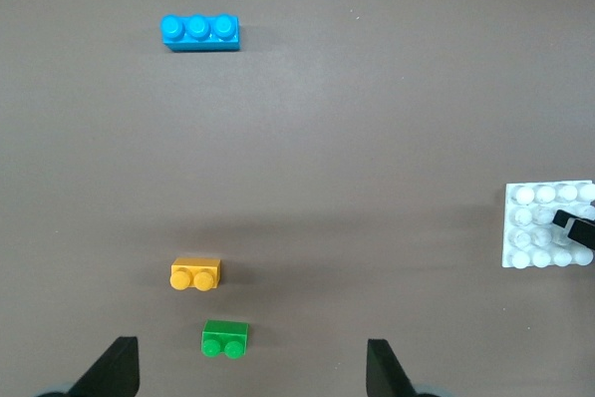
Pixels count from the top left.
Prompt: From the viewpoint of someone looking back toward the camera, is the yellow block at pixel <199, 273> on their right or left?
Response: Right

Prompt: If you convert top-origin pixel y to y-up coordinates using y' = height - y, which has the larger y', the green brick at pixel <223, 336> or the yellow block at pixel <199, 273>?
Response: The yellow block

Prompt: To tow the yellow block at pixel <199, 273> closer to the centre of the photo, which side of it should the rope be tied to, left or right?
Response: Right

